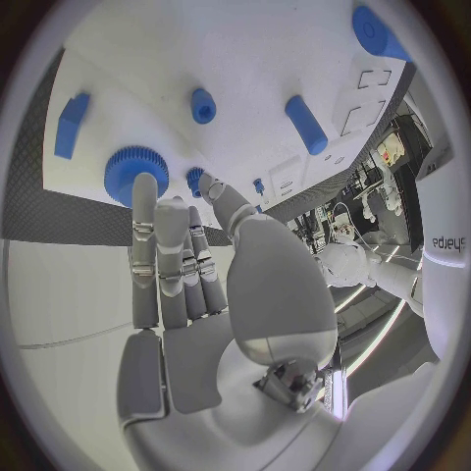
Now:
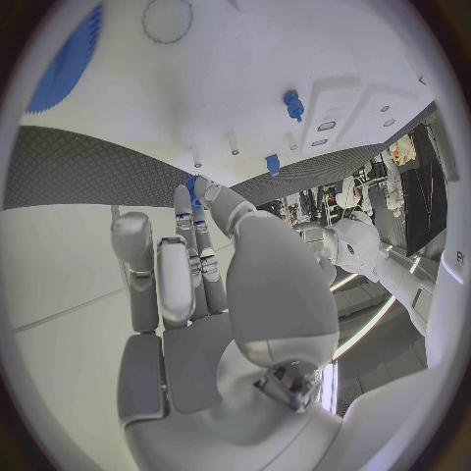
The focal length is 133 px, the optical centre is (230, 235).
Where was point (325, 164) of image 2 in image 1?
[304, 197]
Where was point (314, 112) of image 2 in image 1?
[274, 182]
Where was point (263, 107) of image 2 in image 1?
[242, 190]
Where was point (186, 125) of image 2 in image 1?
[201, 206]
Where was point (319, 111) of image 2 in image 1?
[277, 180]
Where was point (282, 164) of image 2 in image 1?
[266, 209]
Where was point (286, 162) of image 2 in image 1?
[268, 207]
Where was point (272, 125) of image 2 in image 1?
[250, 194]
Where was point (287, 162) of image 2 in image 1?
[270, 206]
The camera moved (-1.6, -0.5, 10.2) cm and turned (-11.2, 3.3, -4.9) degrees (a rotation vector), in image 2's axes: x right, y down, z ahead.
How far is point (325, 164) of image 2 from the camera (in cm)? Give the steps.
In image 1: (304, 197)
Lens distortion: too large to triangulate
Depth ~ 26.5 cm
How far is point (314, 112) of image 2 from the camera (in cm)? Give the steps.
In image 1: (274, 182)
Lens distortion: too large to triangulate
Depth ~ 9.8 cm
